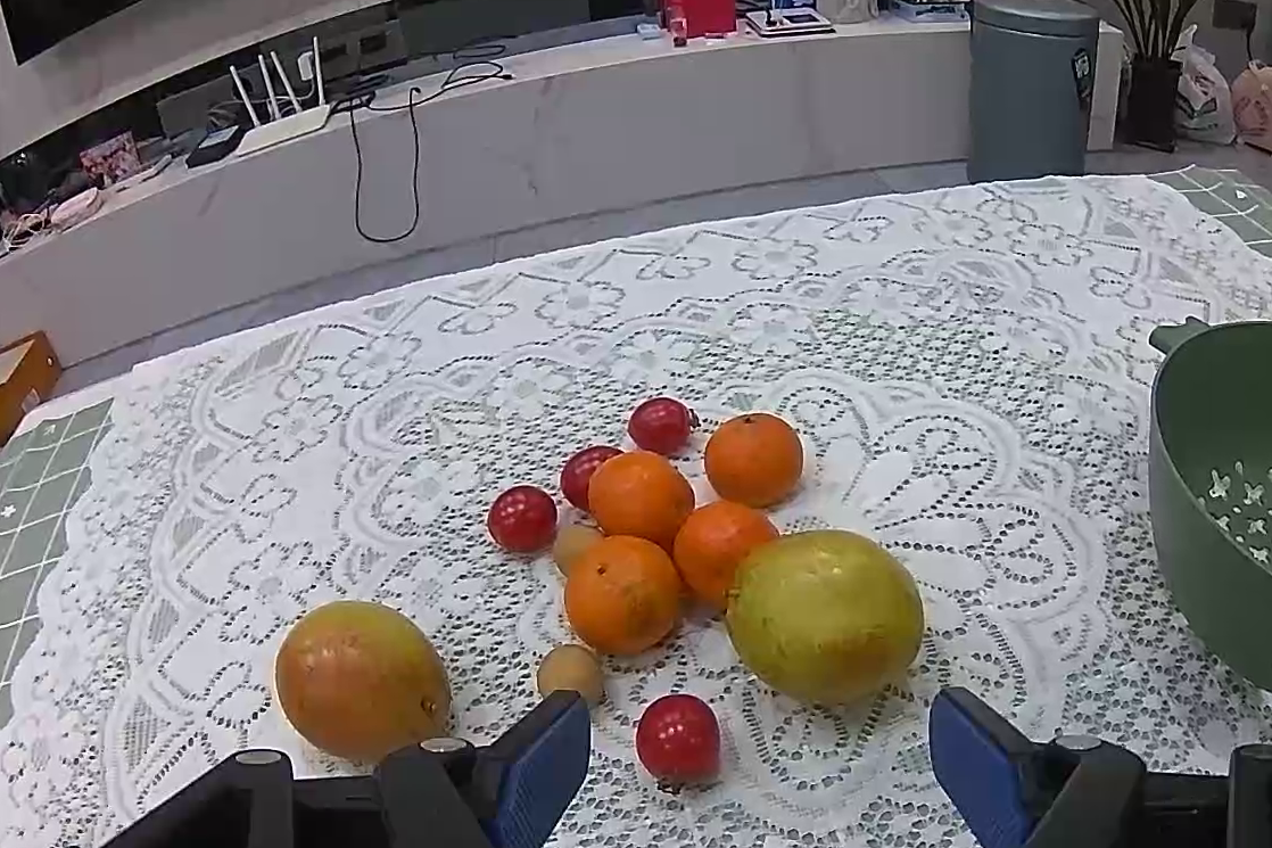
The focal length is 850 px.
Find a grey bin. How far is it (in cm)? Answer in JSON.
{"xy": [1027, 44], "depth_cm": 134.7}
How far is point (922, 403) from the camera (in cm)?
44.8
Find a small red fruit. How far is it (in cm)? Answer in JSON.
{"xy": [522, 521], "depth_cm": 37.4}
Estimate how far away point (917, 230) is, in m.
0.596
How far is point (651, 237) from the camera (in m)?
0.611
